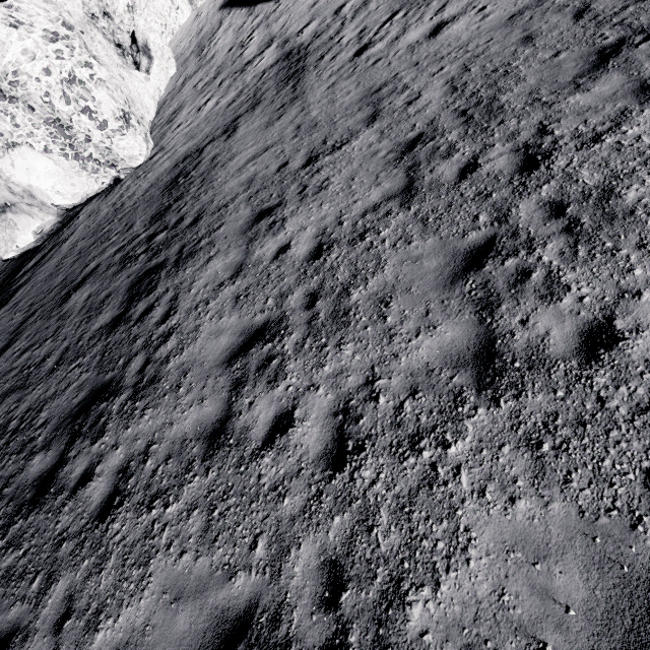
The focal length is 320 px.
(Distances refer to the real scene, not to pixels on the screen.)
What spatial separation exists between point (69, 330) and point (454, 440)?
11468mm

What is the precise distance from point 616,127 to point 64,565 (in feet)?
36.9

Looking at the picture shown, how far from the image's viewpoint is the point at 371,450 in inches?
159

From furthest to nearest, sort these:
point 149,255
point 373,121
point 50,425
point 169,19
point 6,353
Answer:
point 169,19 → point 6,353 → point 149,255 → point 373,121 → point 50,425

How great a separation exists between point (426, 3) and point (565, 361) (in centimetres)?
1557

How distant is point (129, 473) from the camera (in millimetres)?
5527

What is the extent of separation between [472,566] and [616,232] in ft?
14.7

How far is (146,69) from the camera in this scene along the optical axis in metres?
24.6

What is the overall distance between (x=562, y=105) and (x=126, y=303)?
11.3m

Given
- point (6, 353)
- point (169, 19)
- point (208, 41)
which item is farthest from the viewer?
point (169, 19)

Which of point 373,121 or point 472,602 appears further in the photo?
point 373,121

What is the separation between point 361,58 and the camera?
486 inches

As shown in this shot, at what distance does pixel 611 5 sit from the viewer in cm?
750

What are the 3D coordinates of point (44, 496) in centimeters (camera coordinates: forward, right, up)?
(615, -531, -324)

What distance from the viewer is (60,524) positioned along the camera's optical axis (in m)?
5.55

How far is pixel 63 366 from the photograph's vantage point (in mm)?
8922

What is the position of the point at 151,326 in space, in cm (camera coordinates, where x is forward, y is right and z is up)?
(800, -426, -4)

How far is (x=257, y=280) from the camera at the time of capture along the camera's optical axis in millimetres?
7152

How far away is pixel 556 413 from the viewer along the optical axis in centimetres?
344

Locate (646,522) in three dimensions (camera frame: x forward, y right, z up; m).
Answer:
(2.74, 2.71, -1.66)

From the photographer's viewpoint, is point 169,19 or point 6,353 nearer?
point 6,353

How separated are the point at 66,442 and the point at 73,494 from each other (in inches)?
56.8
